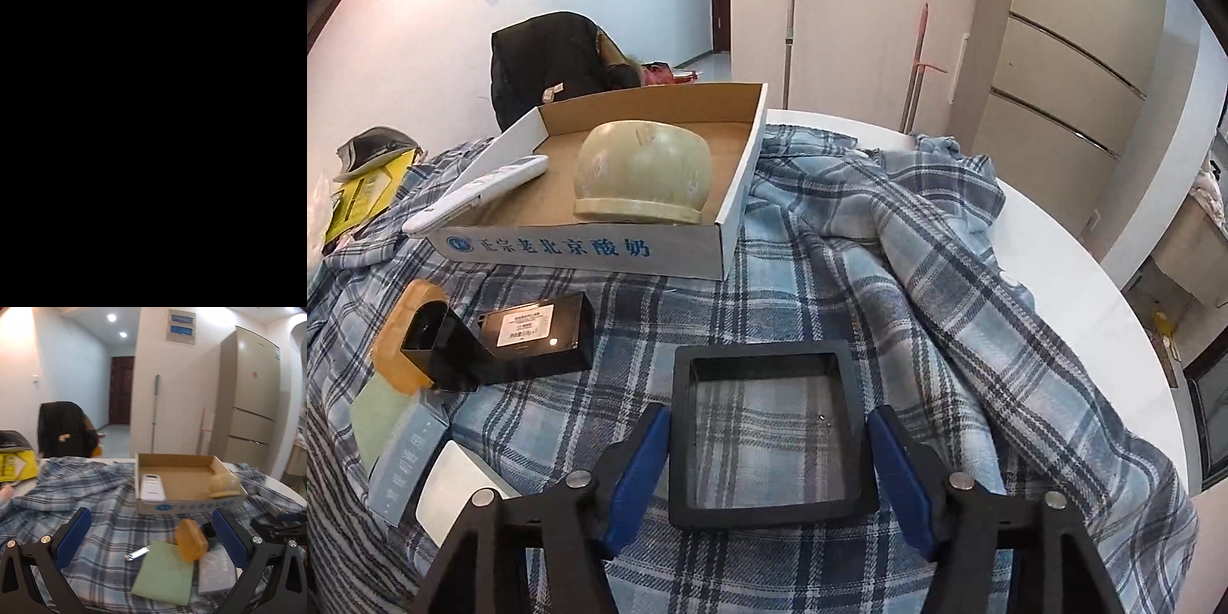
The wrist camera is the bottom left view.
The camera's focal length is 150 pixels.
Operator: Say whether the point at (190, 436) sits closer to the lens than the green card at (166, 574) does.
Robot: no
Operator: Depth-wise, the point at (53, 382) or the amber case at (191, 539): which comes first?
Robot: the amber case at (191, 539)
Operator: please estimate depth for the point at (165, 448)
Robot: about 66.8 in
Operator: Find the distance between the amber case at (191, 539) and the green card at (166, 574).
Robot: about 2.3 in
